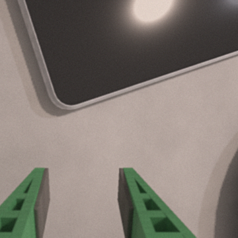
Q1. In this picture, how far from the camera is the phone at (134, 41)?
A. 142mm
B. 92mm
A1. A

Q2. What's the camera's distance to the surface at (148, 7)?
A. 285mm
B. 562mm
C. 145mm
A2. C

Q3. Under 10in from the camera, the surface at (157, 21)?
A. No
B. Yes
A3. B

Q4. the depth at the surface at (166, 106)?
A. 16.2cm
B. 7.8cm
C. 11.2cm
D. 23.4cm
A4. A

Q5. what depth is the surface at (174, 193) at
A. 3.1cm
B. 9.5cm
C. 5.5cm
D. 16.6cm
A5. D

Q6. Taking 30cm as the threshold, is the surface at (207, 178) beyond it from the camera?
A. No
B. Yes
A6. A

